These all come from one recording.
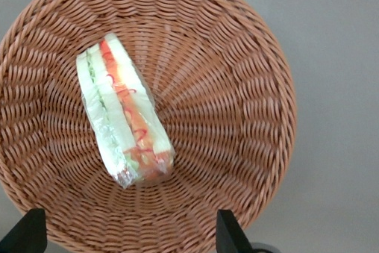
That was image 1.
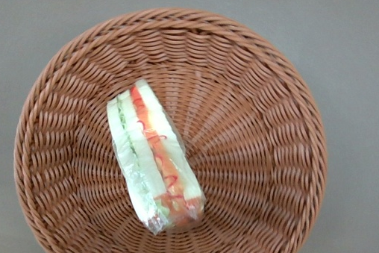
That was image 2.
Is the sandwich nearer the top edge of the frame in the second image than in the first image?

no

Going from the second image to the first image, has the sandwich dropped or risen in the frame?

risen

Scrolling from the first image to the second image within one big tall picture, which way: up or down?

up

